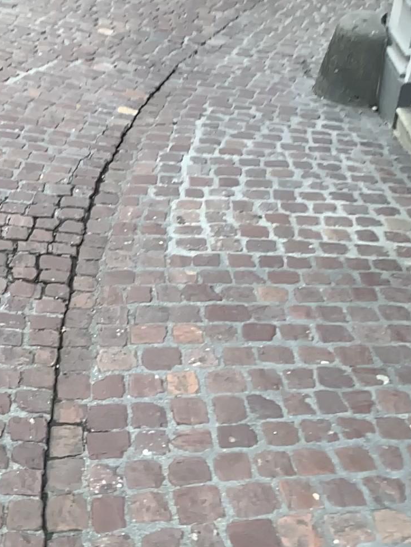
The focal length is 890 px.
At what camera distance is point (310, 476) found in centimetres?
210

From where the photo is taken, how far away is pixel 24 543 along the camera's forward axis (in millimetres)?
1878

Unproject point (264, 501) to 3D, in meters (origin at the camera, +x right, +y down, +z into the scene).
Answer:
(0.13, 0.50, 2.02)

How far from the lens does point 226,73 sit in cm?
482

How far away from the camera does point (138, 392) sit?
2347mm

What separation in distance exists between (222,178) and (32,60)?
1.64 meters

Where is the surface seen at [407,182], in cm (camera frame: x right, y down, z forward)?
(81, -37, 361)

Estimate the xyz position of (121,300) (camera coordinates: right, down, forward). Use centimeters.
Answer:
(-26, 8, 273)

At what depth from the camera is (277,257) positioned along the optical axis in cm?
300

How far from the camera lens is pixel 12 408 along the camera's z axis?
2245 mm

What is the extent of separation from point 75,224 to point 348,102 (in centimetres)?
187

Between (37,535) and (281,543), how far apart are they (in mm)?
509

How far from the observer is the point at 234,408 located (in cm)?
231

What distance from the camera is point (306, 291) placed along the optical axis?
9.23 feet

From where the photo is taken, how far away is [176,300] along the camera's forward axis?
2.74 metres
